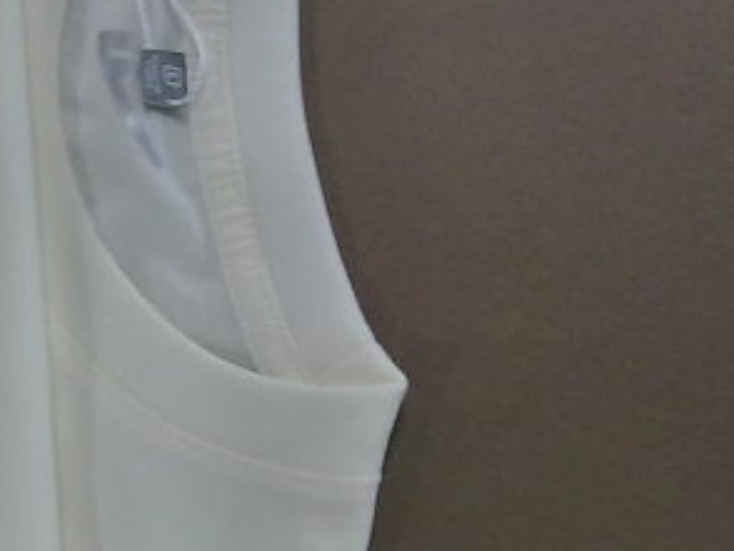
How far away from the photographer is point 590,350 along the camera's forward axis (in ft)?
0.874

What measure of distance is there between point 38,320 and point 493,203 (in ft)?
0.377

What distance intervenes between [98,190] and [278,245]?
0.158 ft

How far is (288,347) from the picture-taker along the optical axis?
0.275 m

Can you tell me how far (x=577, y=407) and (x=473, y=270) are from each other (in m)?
0.040

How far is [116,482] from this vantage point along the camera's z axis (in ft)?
0.905

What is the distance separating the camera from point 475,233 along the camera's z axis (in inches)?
10.78

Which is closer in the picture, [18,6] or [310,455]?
[310,455]

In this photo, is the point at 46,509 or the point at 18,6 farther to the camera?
the point at 18,6

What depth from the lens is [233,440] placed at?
273 millimetres

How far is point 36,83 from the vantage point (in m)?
0.294

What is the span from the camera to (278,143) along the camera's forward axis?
283mm

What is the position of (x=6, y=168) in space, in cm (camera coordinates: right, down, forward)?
(-9.1, -2.7, 29.1)

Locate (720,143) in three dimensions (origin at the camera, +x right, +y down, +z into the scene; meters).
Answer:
(0.081, -0.030, 0.269)

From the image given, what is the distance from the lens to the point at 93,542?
0.274 m

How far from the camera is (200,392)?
27.6 cm

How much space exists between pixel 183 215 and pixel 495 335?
0.082 m

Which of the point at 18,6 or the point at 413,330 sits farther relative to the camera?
the point at 18,6

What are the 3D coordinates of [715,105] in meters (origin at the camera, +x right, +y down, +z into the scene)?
(0.081, -0.039, 0.270)

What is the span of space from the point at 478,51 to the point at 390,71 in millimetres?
22

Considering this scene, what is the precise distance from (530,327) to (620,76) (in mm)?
63
